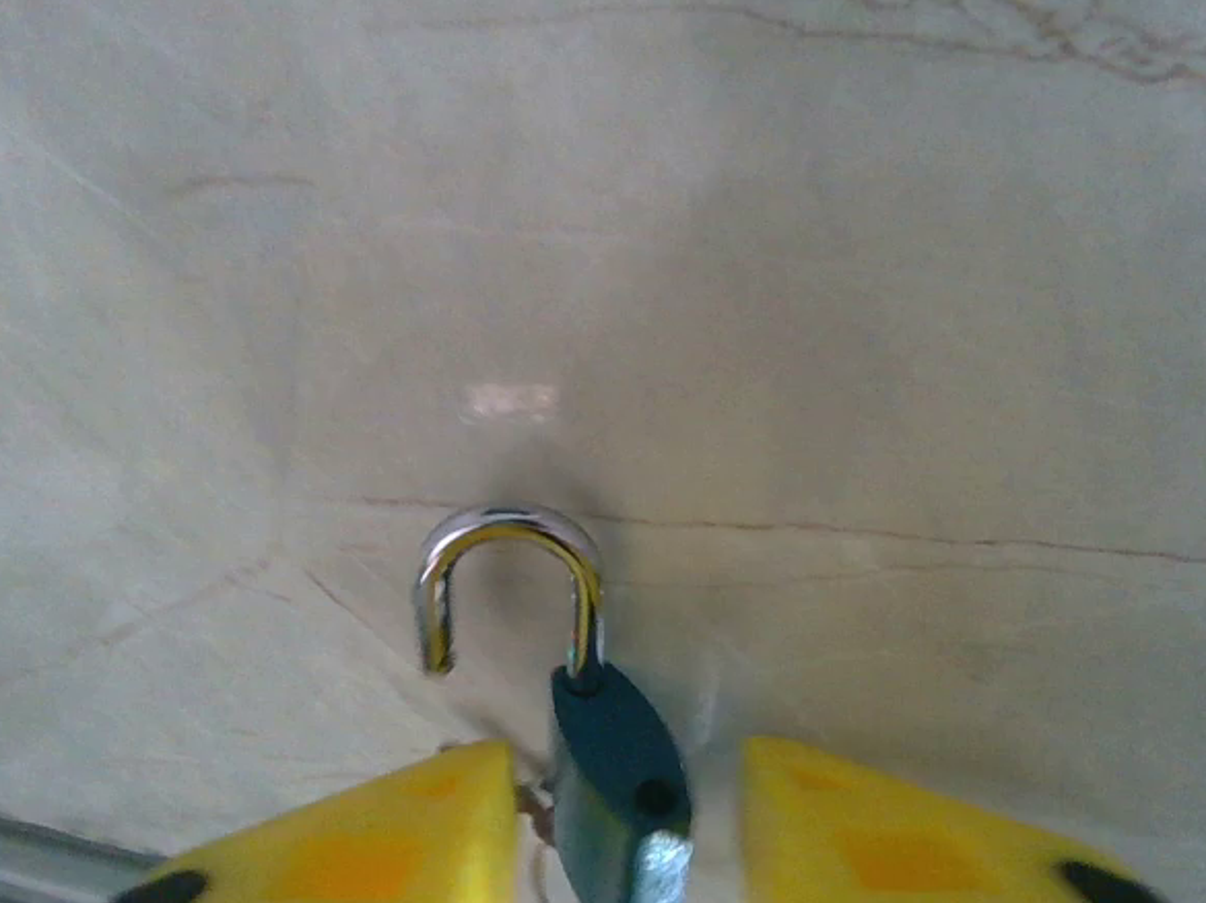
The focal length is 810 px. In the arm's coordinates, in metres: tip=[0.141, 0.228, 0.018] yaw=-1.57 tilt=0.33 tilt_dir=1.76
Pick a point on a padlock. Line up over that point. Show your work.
Padlock: at (621, 815)
Going straight down, the gripper lands at: (623, 782)
Gap right in the picture ≈ 0.002 m
Gap up in the picture ≈ 0.005 m, after correcting for the viewing angle (in raw pixels, the point is below the landing spot)
Picture right, in the arm's axes = (cos(yaw), sin(yaw)) = (cos(-1.57), sin(-1.57)) = (0.001, -1.000)
Picture up, in the arm's axes = (-sin(yaw), cos(yaw)) = (1.000, 0.001)
Move = gap right × picture right + gap up × picture up = 0.002 × (0.001, -1.000) + 0.005 × (1.000, 0.001) = (0.005, -0.002) m
New position = tip + move = (0.141, 0.228) + (0.005, -0.002) = (0.146, 0.226) m
Distance to move = √(0.005² + (-0.002)²) = 0.005 m
Lined up to begin with (within 0.02 m)? 0.005 < 0.02, so yes
